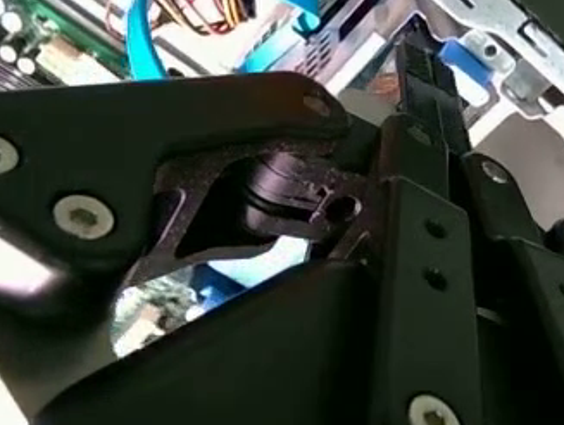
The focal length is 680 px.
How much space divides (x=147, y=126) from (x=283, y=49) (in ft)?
0.550

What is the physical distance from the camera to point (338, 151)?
117mm

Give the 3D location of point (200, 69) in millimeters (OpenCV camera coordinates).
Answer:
(-40, -71, 341)

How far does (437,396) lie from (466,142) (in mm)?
77

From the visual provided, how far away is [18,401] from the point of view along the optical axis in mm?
69

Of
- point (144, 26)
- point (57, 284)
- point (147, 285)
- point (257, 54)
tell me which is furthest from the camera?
point (147, 285)

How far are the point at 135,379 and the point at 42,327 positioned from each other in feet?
0.048

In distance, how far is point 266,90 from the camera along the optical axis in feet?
0.365

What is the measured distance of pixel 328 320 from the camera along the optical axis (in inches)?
3.25

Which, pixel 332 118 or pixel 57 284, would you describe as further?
pixel 332 118

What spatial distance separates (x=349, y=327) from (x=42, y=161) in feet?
0.130

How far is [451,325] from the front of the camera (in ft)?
0.257

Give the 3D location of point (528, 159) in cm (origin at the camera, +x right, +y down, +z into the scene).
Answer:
(9.6, -2.0, 25.7)

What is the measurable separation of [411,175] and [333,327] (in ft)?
0.120

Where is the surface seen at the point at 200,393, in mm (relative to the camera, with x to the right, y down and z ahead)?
(-7, 17, 68)

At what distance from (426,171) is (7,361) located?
2.73 inches

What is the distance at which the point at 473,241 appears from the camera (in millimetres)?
111

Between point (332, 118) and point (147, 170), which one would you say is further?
point (332, 118)

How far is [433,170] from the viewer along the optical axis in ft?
0.381

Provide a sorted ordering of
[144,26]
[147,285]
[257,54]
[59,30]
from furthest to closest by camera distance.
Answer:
[147,285], [59,30], [257,54], [144,26]

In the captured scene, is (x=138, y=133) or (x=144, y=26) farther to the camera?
(x=144, y=26)

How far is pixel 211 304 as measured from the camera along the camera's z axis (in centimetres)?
21.9

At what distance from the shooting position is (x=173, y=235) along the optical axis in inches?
4.01
